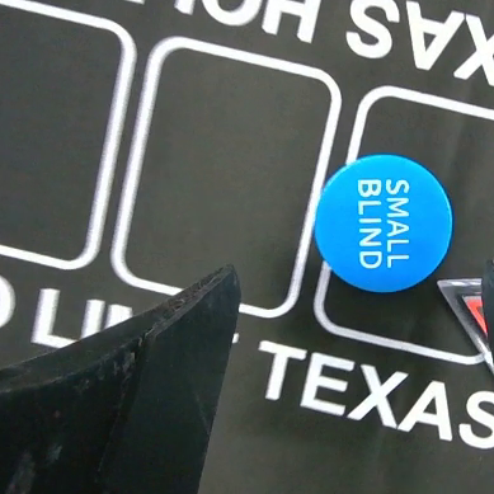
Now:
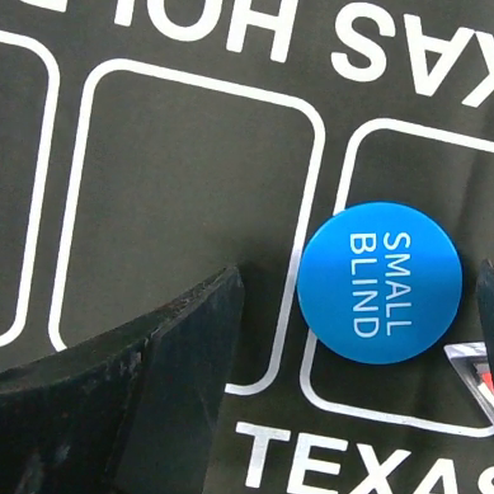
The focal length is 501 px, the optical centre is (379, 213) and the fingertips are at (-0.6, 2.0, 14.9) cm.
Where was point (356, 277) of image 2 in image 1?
[363, 216]
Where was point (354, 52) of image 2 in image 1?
[366, 33]
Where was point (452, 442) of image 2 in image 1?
[444, 367]
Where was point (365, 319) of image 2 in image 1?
[369, 252]
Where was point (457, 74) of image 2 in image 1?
[450, 51]
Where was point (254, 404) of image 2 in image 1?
[276, 325]
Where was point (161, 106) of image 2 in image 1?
[212, 75]
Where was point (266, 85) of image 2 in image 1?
[294, 60]
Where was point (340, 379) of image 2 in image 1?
[349, 305]
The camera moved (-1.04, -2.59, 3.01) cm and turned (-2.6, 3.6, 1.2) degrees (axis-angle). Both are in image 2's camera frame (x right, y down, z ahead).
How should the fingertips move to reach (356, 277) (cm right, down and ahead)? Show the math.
Same point in image 1: (363, 216)
Lens distortion: small
Without the rotation = (363, 216) rotated by (2.6, -3.6, -1.2) degrees = (331, 194)
Parallax in y = 194 − 277 = -83 px
Pixels from centre = 194 − 213 = -19 px
Depth = (focal length × move down − pixels from centre × move ahead) ÷ parallax = (501 × (-2.59) − (-19) × 3.01) ÷ (-83) = (-1297.59 − (-57.19)) ÷ (-83) = -1240.4 ÷ (-83) = 14.9 cm
Right of the camera = (x − centre x) × depth ÷ focal length = (356 − 379) × 14.9 ÷ 501 = -0.7 cm
Down from the camera = (y − centre y) × depth ÷ focal length = (277 − 213) × 14.9 ÷ 501 = 1.9 cm
Offset = (right, down, depth) − fingertips = (-0.7, 1.9, 14.9) − (-0.6, 2.0, 14.9) = (-0.1, -0.1, 0.0) cm
Between the fingers? yes
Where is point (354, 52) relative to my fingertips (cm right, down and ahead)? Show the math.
Same point in image 1: (366, 33)
Lens distortion: small
Without the rotation = (366, 33) rotated by (2.6, -3.6, -1.2) degrees = (330, 7)
Parallax in y = 7 − 52 = -45 px
Pixels from centre = 7 − 213 = -206 px
Depth = (focal length × move down − pixels from centre × move ahead) ÷ parallax = (501 × (-2.59) − (-206) × 3.01) ÷ (-45) = (-1297.59 − (-620.06)) ÷ (-45) = -677.53 ÷ (-45) = 15.1 cm
Right of the camera = (x − centre x) × depth ÷ focal length = (354 − 379) × 15.1 ÷ 501 = -0.8 cm
Down from the camera = (y − centre y) × depth ÷ focal length = (52 − 213) × 15.1 ÷ 501 = -4.9 cm
Offset = (right, down, depth) − fingertips = (-0.8, -4.9, 15.1) − (-0.6, 2.0, 14.9) = (-0.2, -6.9, 0.2) cm
Between the fingers? no
